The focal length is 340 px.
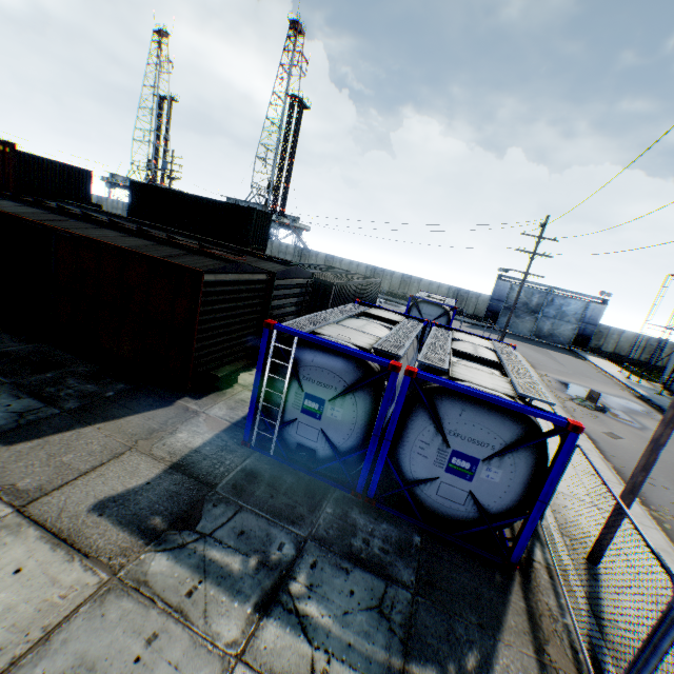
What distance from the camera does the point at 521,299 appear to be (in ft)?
131

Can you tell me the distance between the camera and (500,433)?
5.98 m

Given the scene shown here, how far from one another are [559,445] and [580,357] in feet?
117

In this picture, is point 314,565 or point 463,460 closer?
point 314,565

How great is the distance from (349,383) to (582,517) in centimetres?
688

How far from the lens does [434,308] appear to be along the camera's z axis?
20844 millimetres

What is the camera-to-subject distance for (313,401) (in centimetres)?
701

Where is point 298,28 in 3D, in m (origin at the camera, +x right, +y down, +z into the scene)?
(-5.91, -47.33, 51.78)

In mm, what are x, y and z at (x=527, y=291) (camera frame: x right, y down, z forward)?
(22280, -5370, 39500)

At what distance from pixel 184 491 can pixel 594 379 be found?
2959 cm

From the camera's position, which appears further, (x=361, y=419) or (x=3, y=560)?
(x=361, y=419)

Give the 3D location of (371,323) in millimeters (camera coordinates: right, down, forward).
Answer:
(980, -377, 9648)

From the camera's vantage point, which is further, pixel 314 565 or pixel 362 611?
pixel 314 565

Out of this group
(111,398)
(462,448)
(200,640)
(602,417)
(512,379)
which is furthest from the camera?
(602,417)

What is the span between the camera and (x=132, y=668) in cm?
369

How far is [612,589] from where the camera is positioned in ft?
20.7

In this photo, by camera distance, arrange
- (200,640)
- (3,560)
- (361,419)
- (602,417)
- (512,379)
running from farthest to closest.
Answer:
(602,417)
(512,379)
(361,419)
(3,560)
(200,640)

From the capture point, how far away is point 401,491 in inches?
272

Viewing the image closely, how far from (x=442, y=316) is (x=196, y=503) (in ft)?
58.5

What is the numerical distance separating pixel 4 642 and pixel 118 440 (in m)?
3.67

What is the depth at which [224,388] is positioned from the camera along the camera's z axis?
10.2m

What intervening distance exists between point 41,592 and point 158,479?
2.19 meters

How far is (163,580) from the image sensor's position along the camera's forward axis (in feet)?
15.1
